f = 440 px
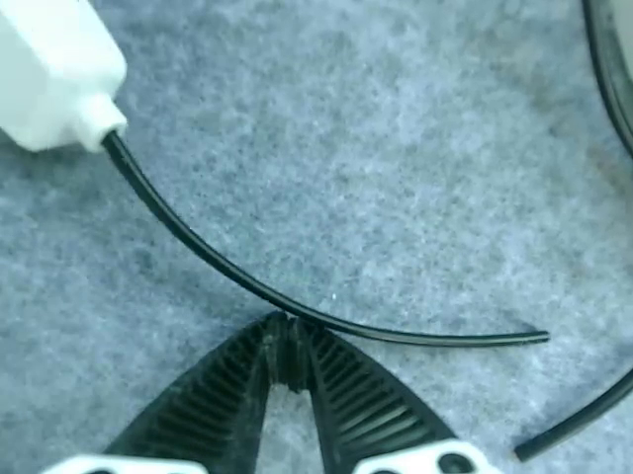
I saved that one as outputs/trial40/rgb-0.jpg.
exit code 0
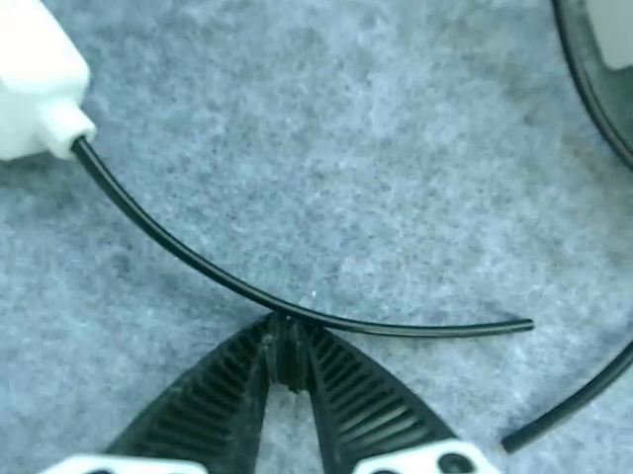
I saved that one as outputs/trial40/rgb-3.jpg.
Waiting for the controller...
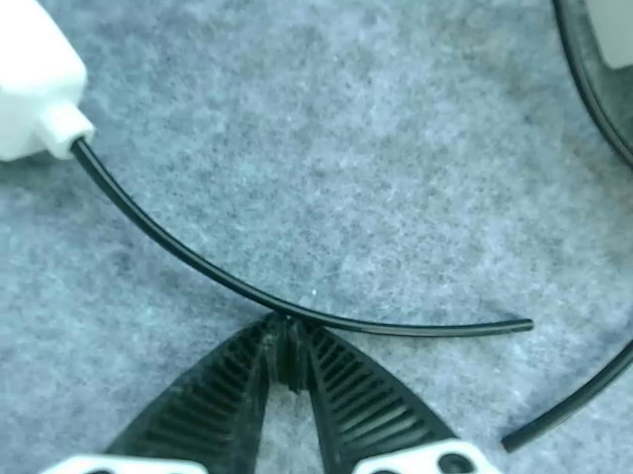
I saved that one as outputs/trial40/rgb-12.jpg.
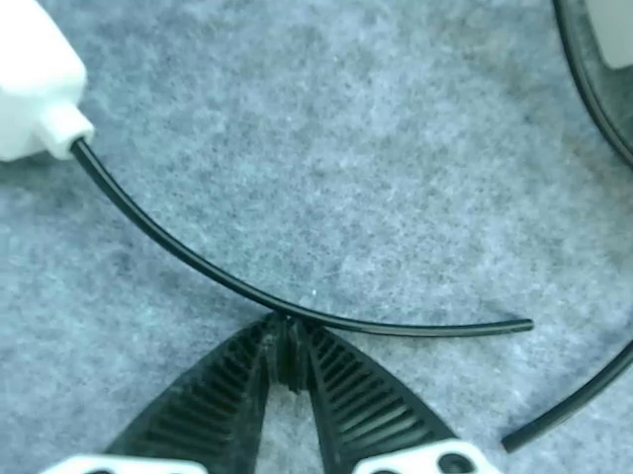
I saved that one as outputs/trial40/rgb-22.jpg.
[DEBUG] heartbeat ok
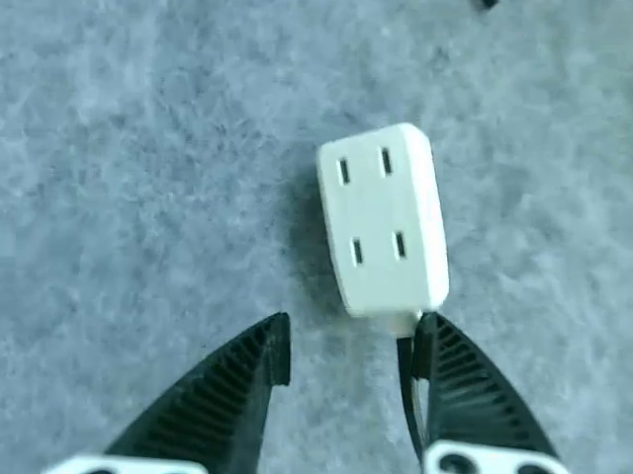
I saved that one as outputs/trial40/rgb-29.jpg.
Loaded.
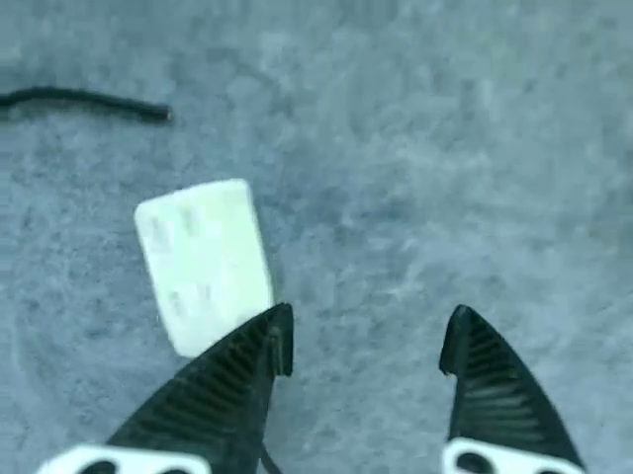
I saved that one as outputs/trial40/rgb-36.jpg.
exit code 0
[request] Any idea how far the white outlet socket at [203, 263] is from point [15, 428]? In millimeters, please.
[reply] 104
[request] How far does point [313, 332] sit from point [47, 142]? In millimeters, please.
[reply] 105
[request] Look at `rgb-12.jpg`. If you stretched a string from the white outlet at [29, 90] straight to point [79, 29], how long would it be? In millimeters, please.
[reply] 28
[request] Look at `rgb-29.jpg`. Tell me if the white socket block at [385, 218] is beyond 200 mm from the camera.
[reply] No.
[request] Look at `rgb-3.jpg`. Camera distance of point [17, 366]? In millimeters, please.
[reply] 123
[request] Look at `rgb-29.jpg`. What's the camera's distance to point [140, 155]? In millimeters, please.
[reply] 130
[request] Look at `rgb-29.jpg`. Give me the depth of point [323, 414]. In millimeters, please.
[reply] 139
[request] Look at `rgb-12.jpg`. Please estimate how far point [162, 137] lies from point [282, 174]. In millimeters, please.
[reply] 34
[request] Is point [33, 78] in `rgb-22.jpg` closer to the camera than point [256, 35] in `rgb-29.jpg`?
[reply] Yes.
